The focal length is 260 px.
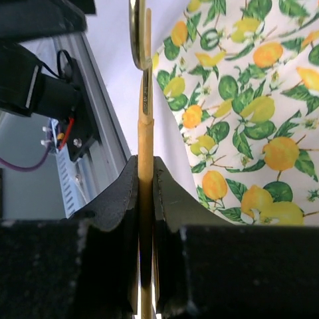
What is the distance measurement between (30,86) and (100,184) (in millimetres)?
158

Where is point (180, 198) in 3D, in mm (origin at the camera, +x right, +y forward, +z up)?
(8, 97, -14)

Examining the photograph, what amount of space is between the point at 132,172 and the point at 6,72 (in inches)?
11.05

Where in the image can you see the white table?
(113, 40)

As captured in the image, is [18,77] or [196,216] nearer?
[196,216]

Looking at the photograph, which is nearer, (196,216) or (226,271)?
(226,271)

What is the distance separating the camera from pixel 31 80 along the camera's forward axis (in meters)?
0.33

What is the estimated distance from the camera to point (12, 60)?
0.31m

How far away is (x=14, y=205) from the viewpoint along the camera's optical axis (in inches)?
23.17

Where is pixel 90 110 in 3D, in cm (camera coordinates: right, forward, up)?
(-10.3, 37.4, 7.4)

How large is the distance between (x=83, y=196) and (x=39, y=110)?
14.0 centimetres

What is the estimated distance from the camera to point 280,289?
0.04 m

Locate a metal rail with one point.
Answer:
[100,90]

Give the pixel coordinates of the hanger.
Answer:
(146,137)

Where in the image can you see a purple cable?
(14, 166)

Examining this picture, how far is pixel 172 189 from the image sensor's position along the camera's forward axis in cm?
10.5

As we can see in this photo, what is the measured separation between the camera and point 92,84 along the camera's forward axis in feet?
1.29

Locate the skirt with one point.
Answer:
(249, 113)

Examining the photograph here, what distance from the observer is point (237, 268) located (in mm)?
38

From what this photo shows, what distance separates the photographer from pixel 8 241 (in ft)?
0.12

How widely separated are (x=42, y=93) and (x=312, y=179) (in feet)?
1.10

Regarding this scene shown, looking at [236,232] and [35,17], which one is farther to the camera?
[35,17]
